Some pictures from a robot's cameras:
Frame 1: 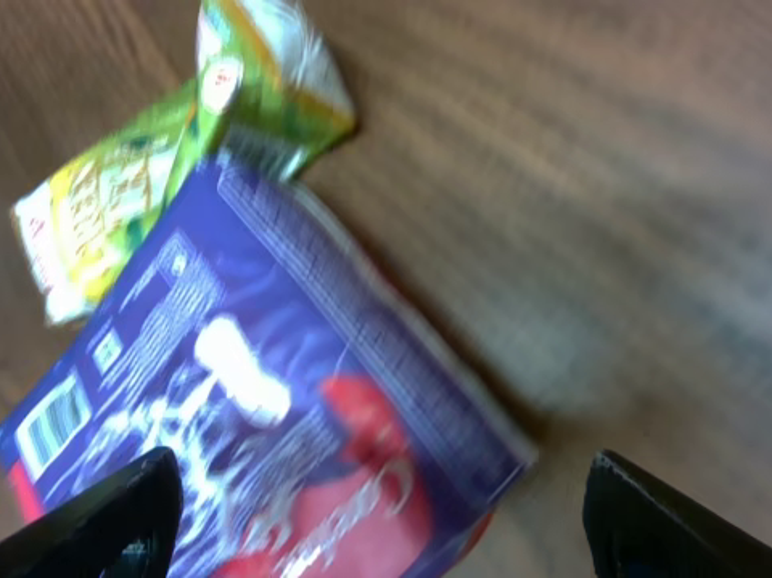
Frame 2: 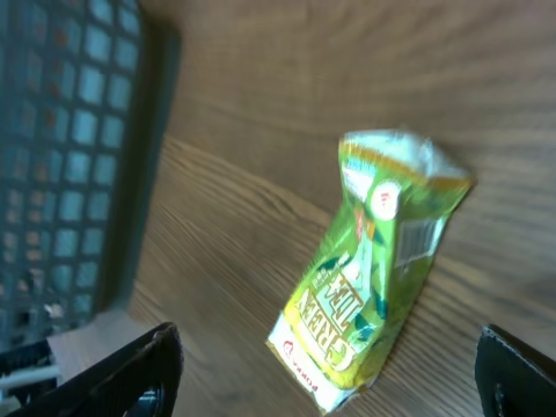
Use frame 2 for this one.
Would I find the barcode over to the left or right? Right
